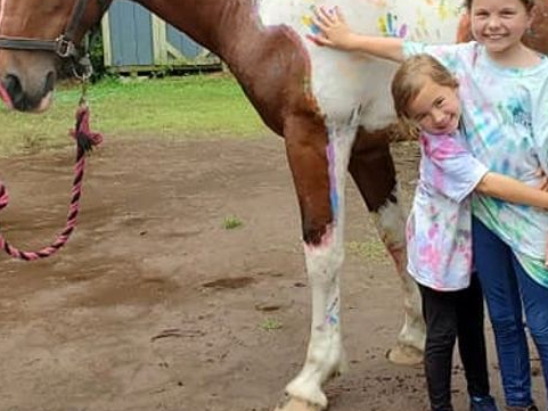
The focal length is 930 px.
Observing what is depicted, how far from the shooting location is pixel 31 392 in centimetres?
394

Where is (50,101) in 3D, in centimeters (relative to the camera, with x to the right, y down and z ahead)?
(-83, -39, 360)

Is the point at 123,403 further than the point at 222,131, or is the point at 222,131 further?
the point at 222,131

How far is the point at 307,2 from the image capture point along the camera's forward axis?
3375 millimetres

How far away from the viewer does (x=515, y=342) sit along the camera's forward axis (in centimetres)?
291

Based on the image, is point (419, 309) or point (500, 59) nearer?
point (500, 59)

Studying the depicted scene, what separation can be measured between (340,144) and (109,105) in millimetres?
11295

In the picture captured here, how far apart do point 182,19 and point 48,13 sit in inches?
19.7

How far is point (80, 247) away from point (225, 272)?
1248mm

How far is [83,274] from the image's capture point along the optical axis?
5734 millimetres

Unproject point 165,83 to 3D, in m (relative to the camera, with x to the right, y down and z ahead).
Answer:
(-1.91, -2.18, 16.80)

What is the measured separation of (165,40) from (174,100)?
3.61 meters

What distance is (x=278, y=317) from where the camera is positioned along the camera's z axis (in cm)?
473

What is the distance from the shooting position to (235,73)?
145 inches

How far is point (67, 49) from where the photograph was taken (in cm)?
349

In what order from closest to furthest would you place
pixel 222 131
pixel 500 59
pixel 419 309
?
pixel 500 59 → pixel 419 309 → pixel 222 131

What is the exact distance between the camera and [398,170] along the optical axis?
27.0ft

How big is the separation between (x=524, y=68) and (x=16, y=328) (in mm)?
3067

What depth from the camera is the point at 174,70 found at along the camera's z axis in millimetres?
17925

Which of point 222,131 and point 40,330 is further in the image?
point 222,131

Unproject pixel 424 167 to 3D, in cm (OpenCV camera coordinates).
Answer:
(48, -12, 291)

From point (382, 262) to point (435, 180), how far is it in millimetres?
2738

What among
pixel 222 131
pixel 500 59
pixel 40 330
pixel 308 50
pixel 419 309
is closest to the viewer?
pixel 500 59
